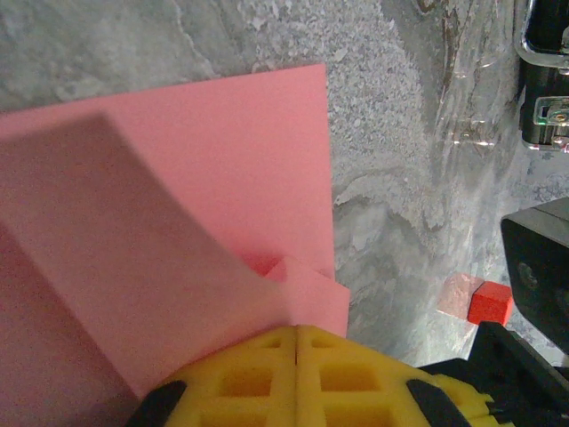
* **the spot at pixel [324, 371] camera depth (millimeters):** 69
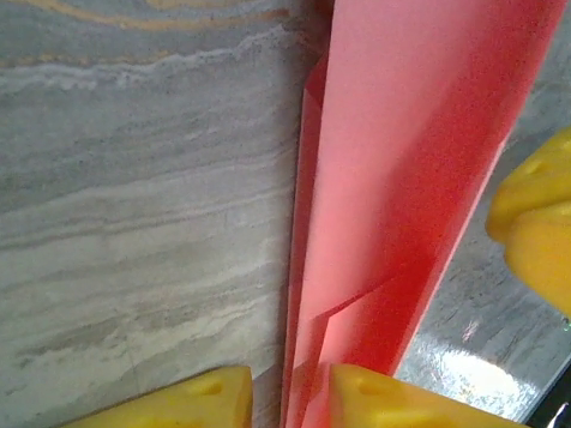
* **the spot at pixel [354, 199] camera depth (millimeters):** 93
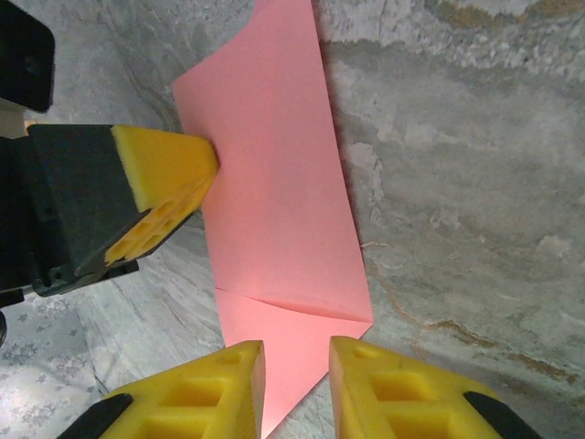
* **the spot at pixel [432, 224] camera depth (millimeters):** 89
